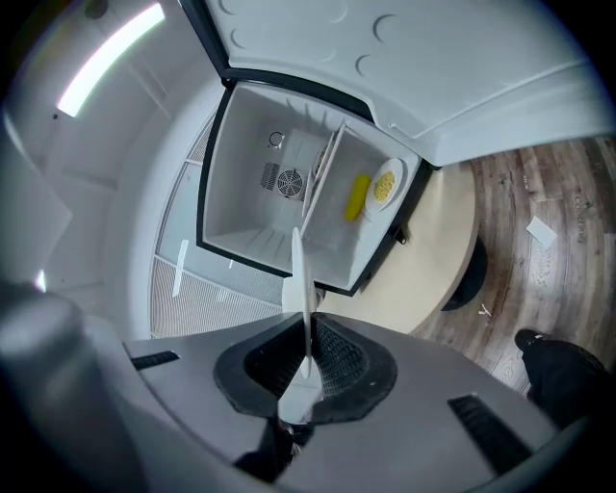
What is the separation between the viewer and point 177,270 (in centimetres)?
121.2

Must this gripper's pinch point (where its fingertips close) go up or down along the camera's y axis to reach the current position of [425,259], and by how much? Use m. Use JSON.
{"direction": "up", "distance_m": 0.025}

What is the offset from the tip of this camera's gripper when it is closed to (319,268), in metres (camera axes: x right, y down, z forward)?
(0.034, 0.014, 0.297)

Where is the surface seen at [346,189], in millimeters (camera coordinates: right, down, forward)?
(119, -180, 449)

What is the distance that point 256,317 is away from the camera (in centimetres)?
133.3

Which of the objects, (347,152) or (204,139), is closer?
(347,152)

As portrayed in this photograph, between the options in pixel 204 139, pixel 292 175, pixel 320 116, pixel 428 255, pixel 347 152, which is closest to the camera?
pixel 428 255

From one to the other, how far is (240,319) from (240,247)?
133.0cm

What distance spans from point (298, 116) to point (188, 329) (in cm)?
210.3

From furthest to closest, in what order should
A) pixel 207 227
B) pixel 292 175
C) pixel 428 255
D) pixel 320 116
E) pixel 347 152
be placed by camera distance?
pixel 292 175 > pixel 347 152 > pixel 207 227 > pixel 320 116 > pixel 428 255

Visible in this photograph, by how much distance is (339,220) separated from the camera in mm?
498

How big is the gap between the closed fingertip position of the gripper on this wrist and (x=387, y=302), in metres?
0.270

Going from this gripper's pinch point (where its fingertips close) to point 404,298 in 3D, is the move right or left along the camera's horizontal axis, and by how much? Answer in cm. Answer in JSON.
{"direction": "right", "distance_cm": 19.6}

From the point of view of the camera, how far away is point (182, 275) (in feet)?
4.005

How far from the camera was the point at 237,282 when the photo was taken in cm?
130.0

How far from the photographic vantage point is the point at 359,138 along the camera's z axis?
0.286 m

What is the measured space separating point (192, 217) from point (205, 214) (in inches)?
52.84

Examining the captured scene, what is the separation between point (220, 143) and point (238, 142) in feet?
0.224

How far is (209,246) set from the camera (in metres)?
0.331

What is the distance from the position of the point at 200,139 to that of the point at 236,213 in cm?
164.6

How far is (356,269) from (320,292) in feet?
1.140

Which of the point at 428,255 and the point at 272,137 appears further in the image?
the point at 272,137

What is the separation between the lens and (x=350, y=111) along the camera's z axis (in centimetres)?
20.0

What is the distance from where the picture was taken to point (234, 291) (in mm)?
1298

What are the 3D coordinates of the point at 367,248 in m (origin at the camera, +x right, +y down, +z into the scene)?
(0.146, 0.011, 0.354)

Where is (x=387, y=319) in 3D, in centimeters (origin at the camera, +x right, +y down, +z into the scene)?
(16.8, 16.1, 27.1)

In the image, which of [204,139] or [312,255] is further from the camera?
[204,139]
